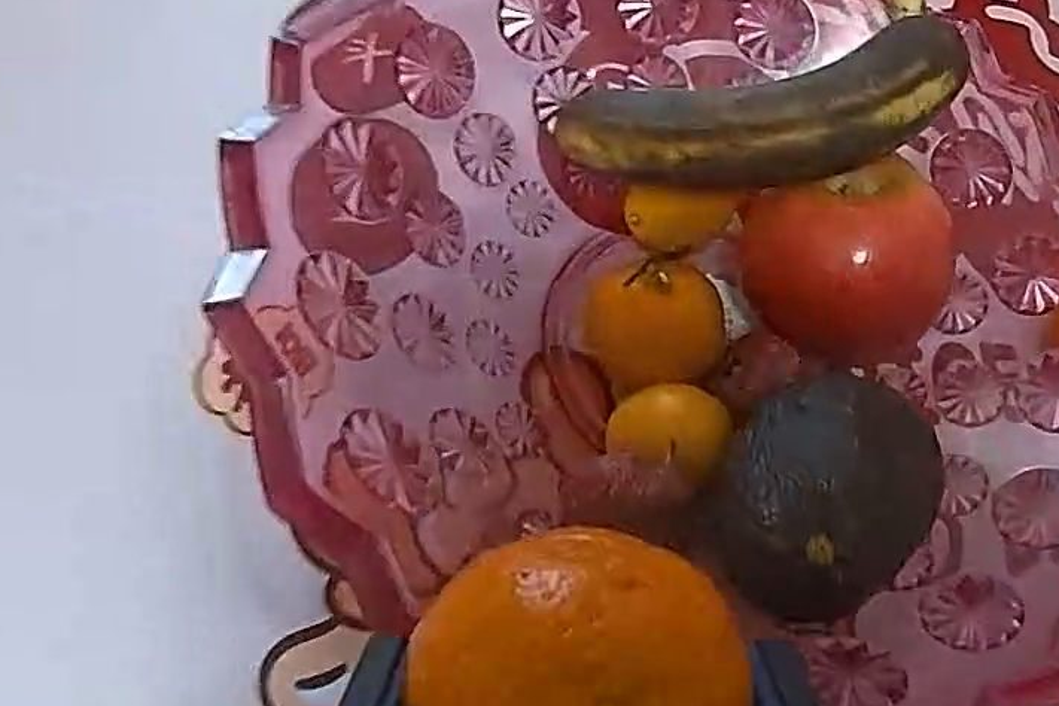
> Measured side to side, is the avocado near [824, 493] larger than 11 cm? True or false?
False
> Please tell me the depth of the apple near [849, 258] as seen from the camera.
24.1 cm
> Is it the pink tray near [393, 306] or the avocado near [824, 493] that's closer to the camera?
The avocado
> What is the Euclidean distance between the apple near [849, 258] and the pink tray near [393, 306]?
12.4 cm
